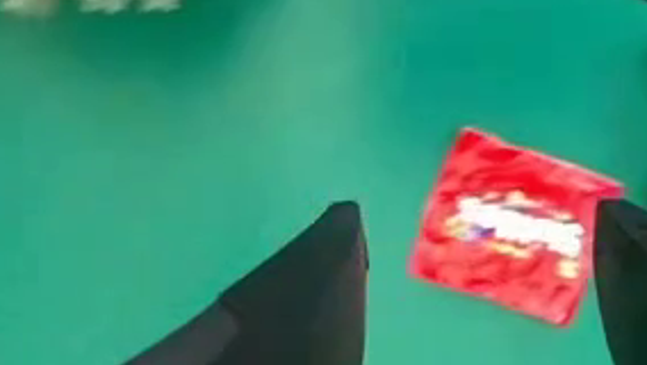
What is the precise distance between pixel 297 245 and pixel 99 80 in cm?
26.5

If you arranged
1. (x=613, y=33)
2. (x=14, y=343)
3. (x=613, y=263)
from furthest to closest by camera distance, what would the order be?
(x=613, y=33) → (x=14, y=343) → (x=613, y=263)

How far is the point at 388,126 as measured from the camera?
13.47 inches

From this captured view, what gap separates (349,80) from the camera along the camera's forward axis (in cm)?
34.2

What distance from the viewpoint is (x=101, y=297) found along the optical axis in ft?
1.072

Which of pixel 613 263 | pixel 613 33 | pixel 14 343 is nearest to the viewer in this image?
pixel 613 263

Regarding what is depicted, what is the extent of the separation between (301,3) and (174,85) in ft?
0.228

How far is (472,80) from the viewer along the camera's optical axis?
347 mm

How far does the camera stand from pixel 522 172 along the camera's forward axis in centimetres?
34.3

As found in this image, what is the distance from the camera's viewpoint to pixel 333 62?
34.2 cm

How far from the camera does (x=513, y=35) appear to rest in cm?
35.1

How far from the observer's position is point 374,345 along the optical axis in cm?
33.5

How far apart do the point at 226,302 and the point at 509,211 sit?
281mm

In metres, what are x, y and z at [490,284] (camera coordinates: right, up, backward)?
(0.078, -0.046, -0.339)

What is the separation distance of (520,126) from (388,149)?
6.6cm

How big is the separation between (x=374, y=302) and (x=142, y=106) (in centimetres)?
13.5

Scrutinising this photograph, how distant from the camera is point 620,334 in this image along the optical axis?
0.093 meters

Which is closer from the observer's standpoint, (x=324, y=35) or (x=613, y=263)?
(x=613, y=263)

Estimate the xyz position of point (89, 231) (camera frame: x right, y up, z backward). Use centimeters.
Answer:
(-9.8, -2.0, -32.8)

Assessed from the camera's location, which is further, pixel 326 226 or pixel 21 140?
pixel 21 140

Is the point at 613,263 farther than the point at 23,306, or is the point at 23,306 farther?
the point at 23,306

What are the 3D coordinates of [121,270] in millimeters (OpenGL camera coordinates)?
(-84, -36, -328)
